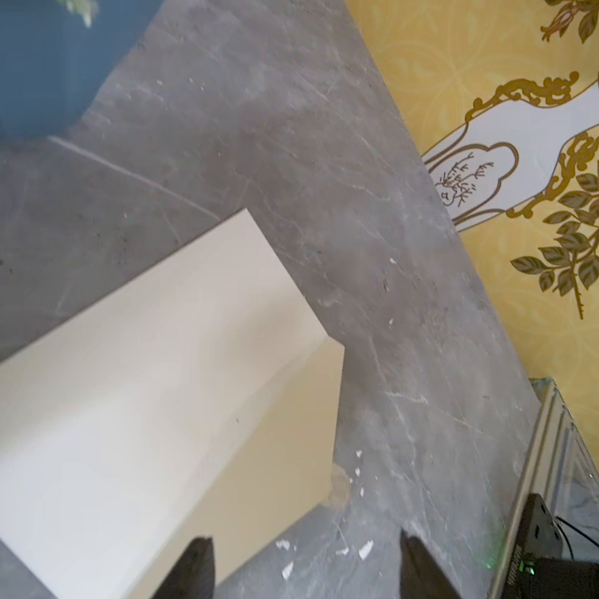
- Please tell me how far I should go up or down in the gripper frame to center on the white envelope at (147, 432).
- Go 54 mm down.
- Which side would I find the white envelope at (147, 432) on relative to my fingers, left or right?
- Easy: left.
